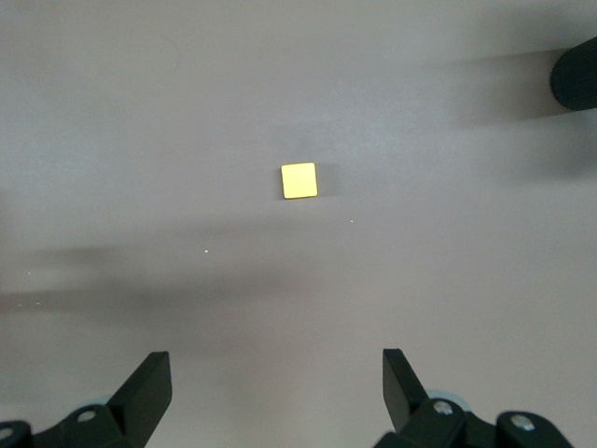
Input: Is the tool tip left of the block?
Output: Yes.
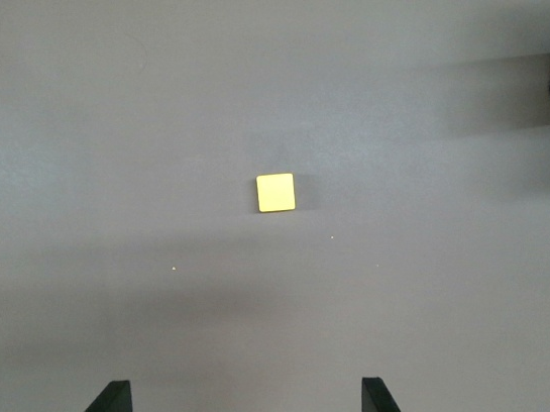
Input: Is the tool tip left of the block?
Output: Yes.
